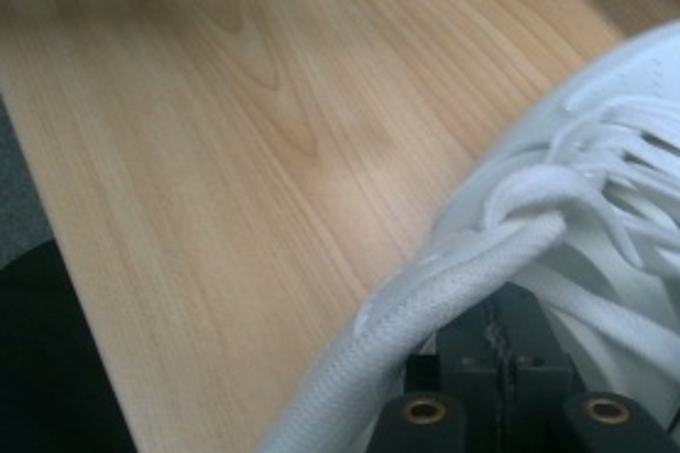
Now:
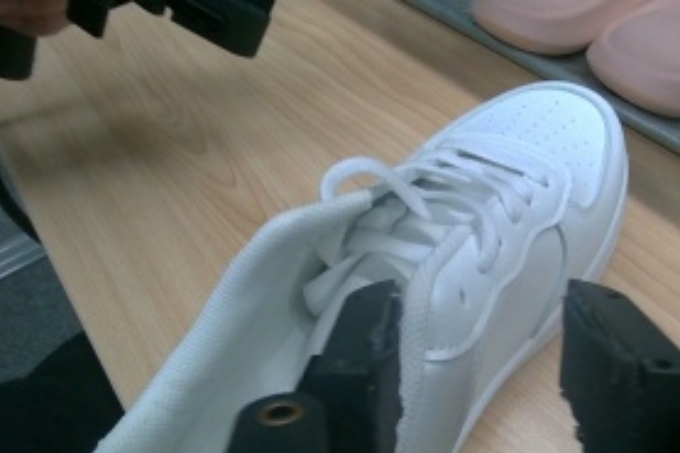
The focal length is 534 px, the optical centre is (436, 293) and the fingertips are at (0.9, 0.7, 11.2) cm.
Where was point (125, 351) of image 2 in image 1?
[119, 306]
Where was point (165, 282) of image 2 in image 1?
[175, 216]
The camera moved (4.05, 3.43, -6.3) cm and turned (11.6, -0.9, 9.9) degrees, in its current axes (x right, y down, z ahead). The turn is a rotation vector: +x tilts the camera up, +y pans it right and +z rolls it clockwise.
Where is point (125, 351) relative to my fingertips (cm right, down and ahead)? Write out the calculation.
In image 1: (119, 306)
Lens distortion: small
With the camera's turn undone = (119, 306) rotated by (-11.6, 0.9, -9.9) degrees = (136, 471)
Shift in y = 471 - 351 = 120 px
Pixels from centre = 471 - 293 = 178 px
Depth = (focal length * move down - pixels from centre * move ahead) / shift = (534 * 3.43 - 178 * (-6.3)) / 120 = (1831.62 - (-1121.4)) / 120 = 2953.02 / 120 = 24.6 cm
Right of the camera ~ -14.5 cm
Down from the camera ~ 2.7 cm
From the fingertips = (right, down, depth) - fingertips = (-14.5, 2.7, 24.6) - (0.9, 0.7, 11.2) = (-15.4, 2.0, 13.4) cm
If I closed now, would that point be between the fingertips? no
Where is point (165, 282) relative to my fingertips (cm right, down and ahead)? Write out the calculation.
In image 1: (175, 216)
Lens distortion: small
With the camera's turn undone = (175, 216) rotated by (-11.6, 0.9, -9.9) degrees = (185, 369)
Shift in y = 369 - 282 = 87 px
Pixels from centre = 369 - 293 = 76 px
Depth = (focal length * move down - pixels from centre * move ahead) / shift = (534 * 3.43 - 76 * (-6.3)) / 87 = (1831.62 - (-478.8)) / 87 = 2310.42 / 87 = 26.6 cm
Right of the camera = (x - centre x) * depth / focal length = (165 - 436) * 26.6 / 534 = -13.5 cm
Down from the camera = (y - centre y) * depth / focal length = (282 - 293) * 26.6 / 534 = -0.5 cm
From the fingertips = (right, down, depth) - fingertips = (-13.5, -0.5, 26.6) - (0.9, 0.7, 11.2) = (-14.4, -1.2, 15.4) cm
If I closed now, would that point be between the fingertips? no
